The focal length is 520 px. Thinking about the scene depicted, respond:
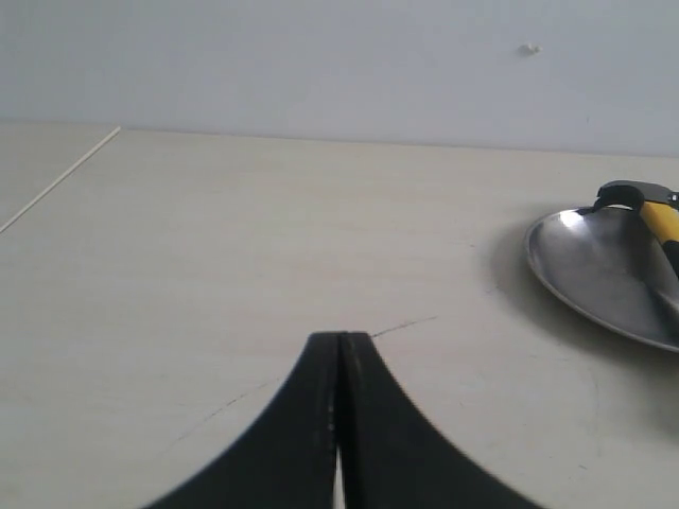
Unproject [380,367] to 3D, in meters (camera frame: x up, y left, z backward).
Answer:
(-0.025, -0.008, -0.097)

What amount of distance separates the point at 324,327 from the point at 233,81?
400mm

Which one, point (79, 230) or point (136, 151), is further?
point (136, 151)

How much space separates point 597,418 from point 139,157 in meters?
0.56

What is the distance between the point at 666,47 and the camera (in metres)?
0.60

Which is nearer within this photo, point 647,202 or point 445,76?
point 647,202

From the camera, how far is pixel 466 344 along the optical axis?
38.3 centimetres

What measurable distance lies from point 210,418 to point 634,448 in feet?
0.84

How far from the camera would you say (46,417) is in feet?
1.07

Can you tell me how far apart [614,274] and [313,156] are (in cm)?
36.4

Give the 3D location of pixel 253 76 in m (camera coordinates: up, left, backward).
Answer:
(0.196, 0.107, -0.666)

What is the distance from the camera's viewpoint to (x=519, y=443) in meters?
0.31

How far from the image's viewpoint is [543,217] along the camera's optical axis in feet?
1.62

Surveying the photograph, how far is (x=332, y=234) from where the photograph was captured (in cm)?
50.5

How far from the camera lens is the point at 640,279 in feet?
1.48

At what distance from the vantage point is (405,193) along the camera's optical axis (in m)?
0.58

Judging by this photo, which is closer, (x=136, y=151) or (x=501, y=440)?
(x=501, y=440)

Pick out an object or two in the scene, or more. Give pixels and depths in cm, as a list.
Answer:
- hammer (650, 210): 46.6 cm
- plate (599, 275): 45.0 cm
